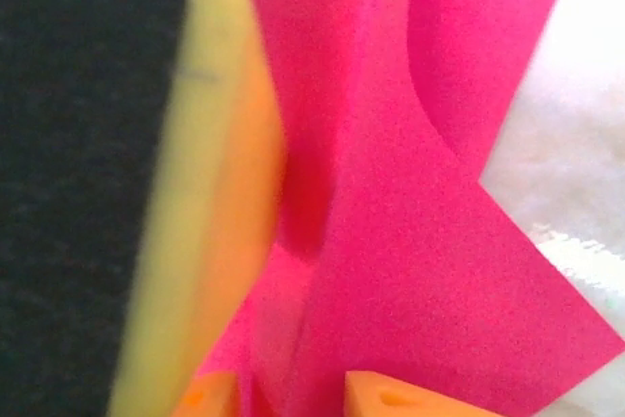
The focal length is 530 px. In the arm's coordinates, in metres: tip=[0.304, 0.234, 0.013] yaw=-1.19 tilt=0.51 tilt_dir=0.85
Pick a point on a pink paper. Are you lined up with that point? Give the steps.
Pink paper: at (402, 276)
Where the gripper would land: (294, 395)
Gap right in the picture ≈ 0.018 m
Gap up in the picture ≈ 0.021 m
Picture right, in the arm's axes = (cos(yaw), sin(yaw)) = (cos(-1.19), sin(-1.19)) = (0.372, -0.928)
Picture up, in the arm's axes = (-sin(yaw), cos(yaw)) = (0.928, 0.372)
Move = gap right * picture right + gap up * picture up = 0.018 * (0.372, -0.928) + 0.021 * (0.928, 0.372) = (0.026, -0.009) m
Goal = tip + move = (0.304, 0.234) + (0.026, -0.009) = (0.330, 0.225) m
Distance to move = sqrt(0.026^2 + (-0.009)^2) = 0.028 m
Lined up (within 0.02 m)? 0.028 >= 0.02, so no
